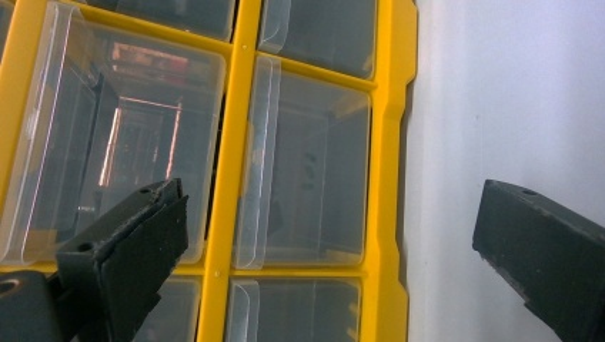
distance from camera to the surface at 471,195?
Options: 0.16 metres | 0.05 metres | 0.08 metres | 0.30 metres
0.16 metres
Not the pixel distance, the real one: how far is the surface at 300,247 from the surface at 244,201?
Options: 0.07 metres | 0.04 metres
0.04 metres
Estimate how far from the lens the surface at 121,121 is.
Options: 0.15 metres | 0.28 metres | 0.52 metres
0.15 metres
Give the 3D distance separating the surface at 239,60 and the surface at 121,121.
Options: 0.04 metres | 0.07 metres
0.07 metres
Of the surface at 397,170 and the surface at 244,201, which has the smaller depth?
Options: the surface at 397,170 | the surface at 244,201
the surface at 244,201
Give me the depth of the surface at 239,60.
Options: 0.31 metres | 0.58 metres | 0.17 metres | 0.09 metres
0.17 metres
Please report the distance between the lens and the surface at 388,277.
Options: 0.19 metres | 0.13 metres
0.19 metres
